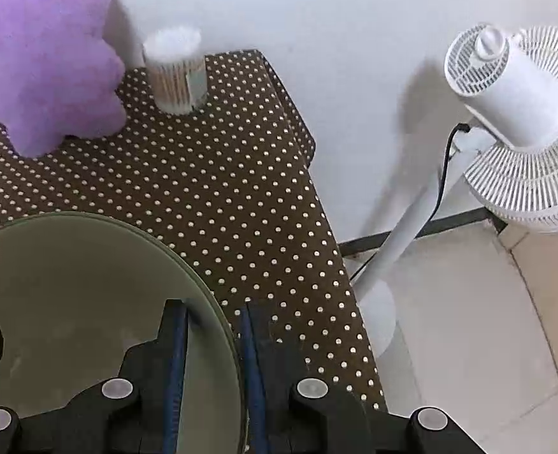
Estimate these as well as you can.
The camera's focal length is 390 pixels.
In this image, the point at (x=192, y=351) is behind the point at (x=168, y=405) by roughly 0.036 m.
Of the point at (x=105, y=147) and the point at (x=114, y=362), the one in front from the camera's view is the point at (x=114, y=362).
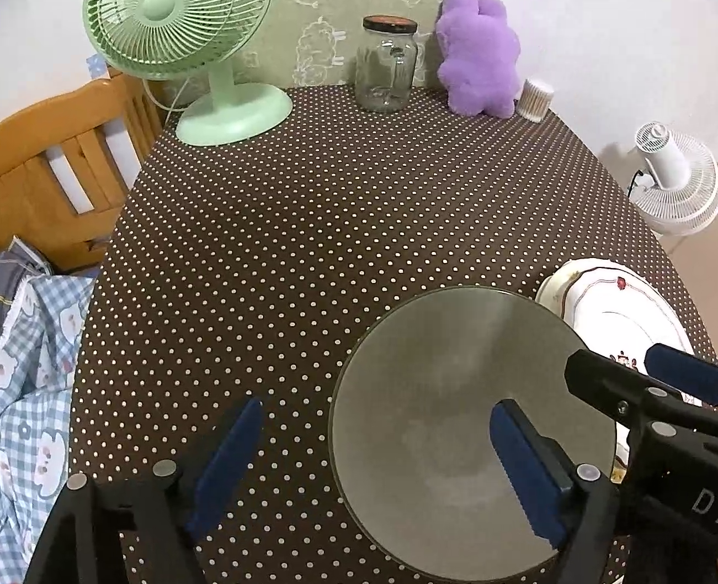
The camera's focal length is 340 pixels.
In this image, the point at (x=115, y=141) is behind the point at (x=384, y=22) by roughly 0.139 m.
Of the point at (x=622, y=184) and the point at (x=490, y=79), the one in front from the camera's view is the point at (x=490, y=79).
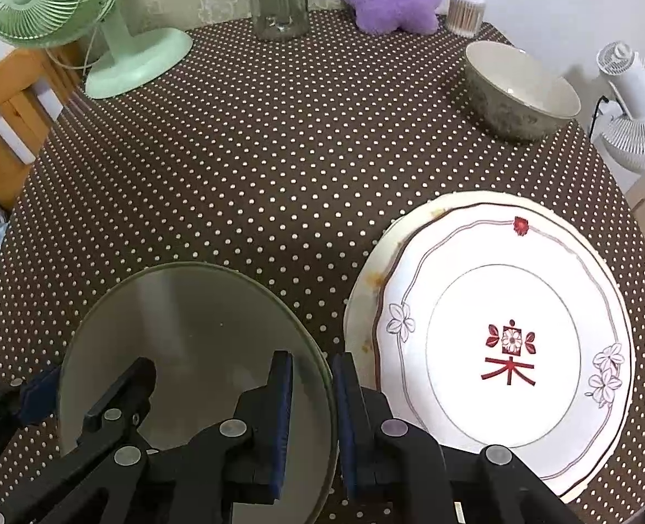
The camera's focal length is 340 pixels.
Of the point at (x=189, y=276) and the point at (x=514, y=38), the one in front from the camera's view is the point at (x=189, y=276).
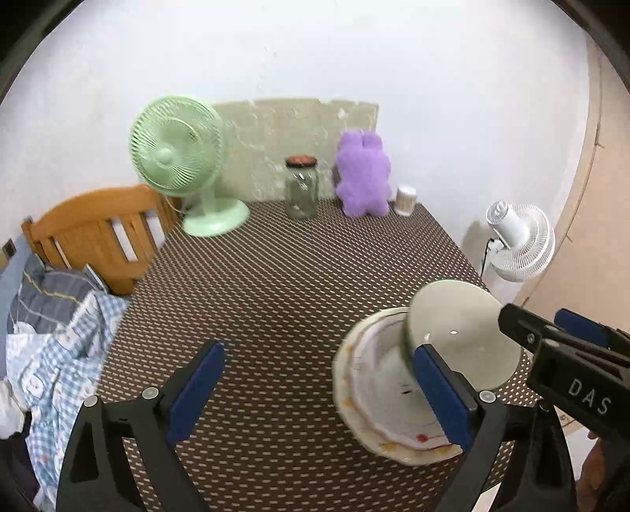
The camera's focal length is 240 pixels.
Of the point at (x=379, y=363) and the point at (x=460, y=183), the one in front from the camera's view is the point at (x=379, y=363).
